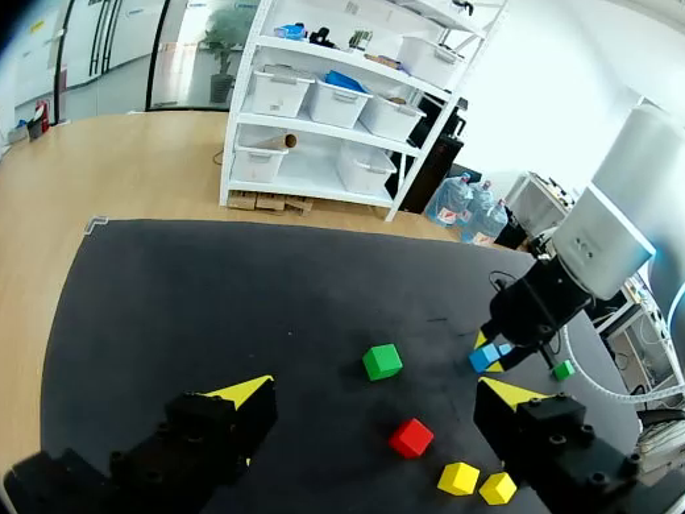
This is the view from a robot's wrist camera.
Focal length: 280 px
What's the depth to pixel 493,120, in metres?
1.926
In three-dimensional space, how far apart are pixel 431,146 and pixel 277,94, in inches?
38.2
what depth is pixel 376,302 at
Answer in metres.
0.379
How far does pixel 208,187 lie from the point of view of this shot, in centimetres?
161.0
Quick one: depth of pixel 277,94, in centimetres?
116.2
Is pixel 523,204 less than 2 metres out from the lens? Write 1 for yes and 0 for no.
0
